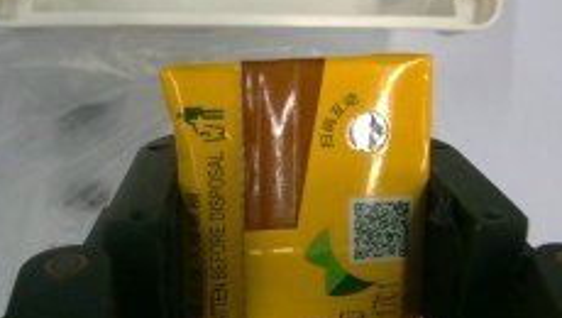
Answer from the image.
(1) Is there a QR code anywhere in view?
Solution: Yes, a square QR code is printed on the front of the package.
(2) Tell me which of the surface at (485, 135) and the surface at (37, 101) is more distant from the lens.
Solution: the surface at (485, 135)
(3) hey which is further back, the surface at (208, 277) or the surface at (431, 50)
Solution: the surface at (431, 50)
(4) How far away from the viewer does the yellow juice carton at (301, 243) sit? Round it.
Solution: about 9 cm
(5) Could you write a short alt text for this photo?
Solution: A dark gripper holds a shiny yellow package with a brown stripe above a pale surface.
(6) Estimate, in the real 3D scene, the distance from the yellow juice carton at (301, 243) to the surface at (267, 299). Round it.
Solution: about 1 cm
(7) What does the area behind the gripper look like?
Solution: It is a pale, whitish surface with some clear crinkled plastic on the left.
